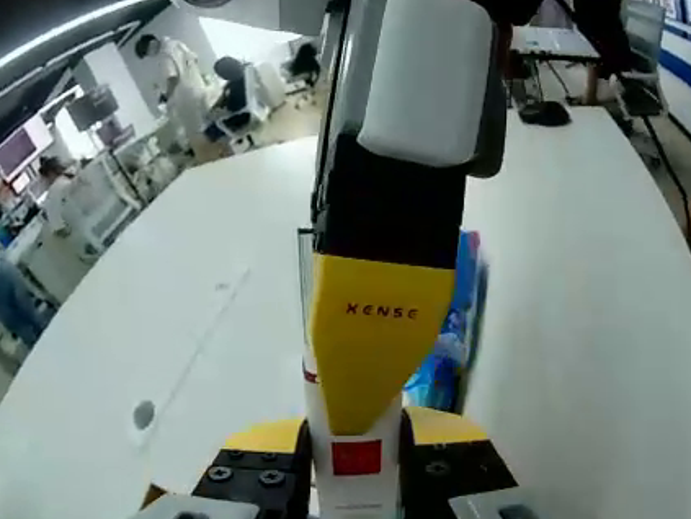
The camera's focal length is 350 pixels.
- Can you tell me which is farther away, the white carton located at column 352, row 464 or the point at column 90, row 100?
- The point at column 90, row 100
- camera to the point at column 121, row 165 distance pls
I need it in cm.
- About 311.9cm
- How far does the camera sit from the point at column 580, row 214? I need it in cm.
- About 33.7cm
